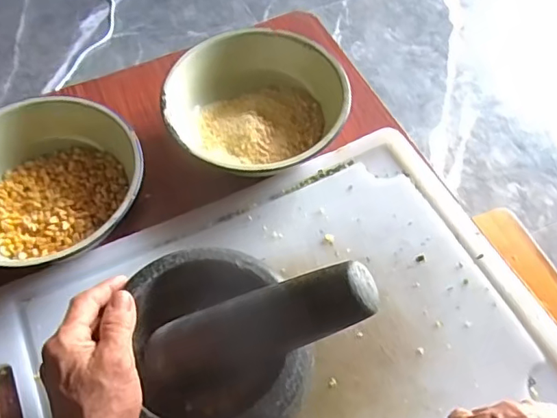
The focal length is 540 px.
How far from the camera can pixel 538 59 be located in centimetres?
213.9

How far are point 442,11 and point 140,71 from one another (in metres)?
1.057

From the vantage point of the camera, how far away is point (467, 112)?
1272 millimetres

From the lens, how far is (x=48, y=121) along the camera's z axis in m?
0.522

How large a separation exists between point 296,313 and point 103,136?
1.065 ft

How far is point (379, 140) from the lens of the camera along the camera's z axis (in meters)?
0.582

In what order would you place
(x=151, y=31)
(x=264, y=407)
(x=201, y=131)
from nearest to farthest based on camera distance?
(x=264, y=407)
(x=201, y=131)
(x=151, y=31)

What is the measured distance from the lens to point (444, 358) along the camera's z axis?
1.513 feet

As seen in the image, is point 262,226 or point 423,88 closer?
point 262,226

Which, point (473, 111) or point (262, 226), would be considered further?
point (473, 111)

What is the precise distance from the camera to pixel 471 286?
1.626ft

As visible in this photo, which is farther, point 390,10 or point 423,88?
point 390,10

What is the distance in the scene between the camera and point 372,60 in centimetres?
133.8

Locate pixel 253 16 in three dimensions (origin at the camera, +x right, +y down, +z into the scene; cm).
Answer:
(-6.7, -50.9, 141.5)

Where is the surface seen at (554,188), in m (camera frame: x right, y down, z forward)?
(0.594, -0.045, 1.169)

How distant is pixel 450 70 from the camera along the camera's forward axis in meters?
1.334

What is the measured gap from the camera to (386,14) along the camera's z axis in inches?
56.30

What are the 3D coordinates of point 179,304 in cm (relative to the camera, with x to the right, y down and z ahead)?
(-7.5, 7.2, 40.3)

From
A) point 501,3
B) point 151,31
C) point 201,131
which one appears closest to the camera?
point 201,131

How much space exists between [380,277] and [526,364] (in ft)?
0.460

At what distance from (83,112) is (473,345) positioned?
42.3 cm

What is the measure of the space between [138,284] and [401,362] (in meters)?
0.233

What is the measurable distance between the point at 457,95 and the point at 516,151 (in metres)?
0.193
